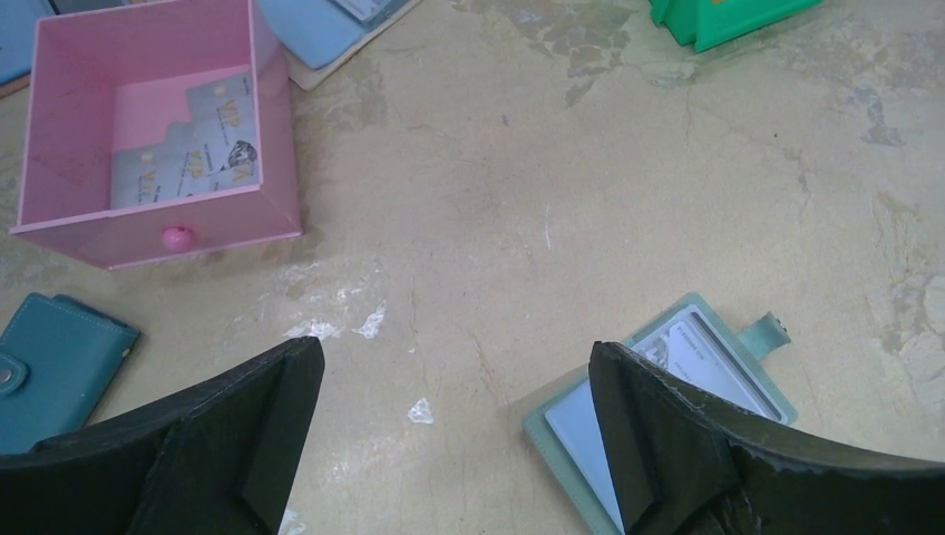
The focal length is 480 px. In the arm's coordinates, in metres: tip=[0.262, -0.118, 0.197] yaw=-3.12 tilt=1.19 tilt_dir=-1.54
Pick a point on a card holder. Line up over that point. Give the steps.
Card holder: pixel (67, 344)
Spot straight below the gripper: (473, 402)
Offset right in the image ≈ -0.268 m
Offset up in the image ≈ 0.033 m
Image right, in the arm's axes = (cos(yaw), sin(yaw)) = (cos(-3.12), sin(-3.12)) = (-1.000, -0.022)
Image up, in the arm's axes = (-sin(yaw), cos(yaw)) = (0.022, -1.000)
Move = offset right × image right + offset up × image up = -0.268 × (-1.000, -0.022) + 0.033 × (0.022, -1.000) = (0.269, -0.027) m
New position = tip + move = (0.262, -0.118) + (0.269, -0.027) = (0.531, -0.145) m
Distance to move = √(0.269² + (-0.027)²) = 0.270 m
Lined up before the move (within 0.02 m)? 0.270 ≥ 0.02, so no
